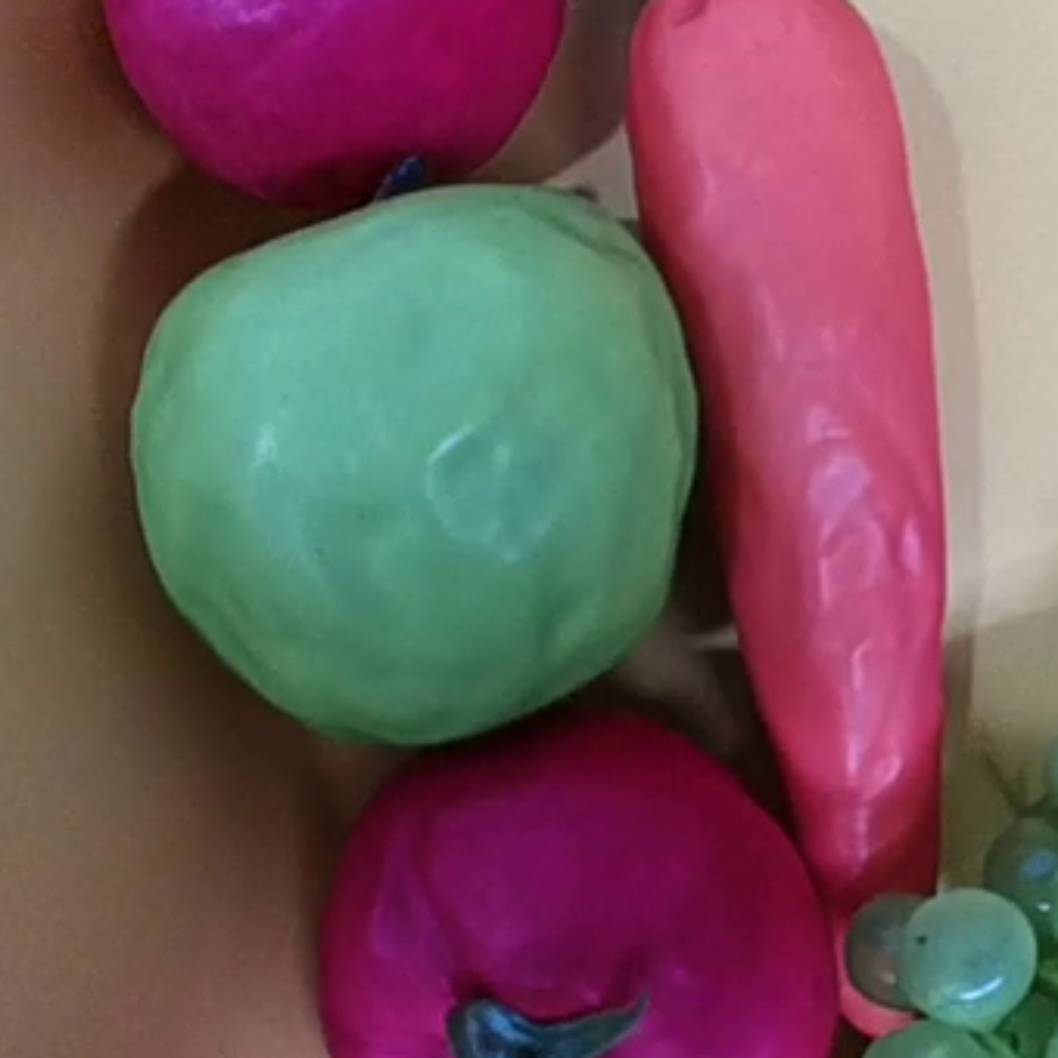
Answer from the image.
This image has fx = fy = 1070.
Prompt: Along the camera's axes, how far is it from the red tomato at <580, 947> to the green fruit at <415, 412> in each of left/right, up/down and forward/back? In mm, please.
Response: left: 17, up: 62 and back: 12

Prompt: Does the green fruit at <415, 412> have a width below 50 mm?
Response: no

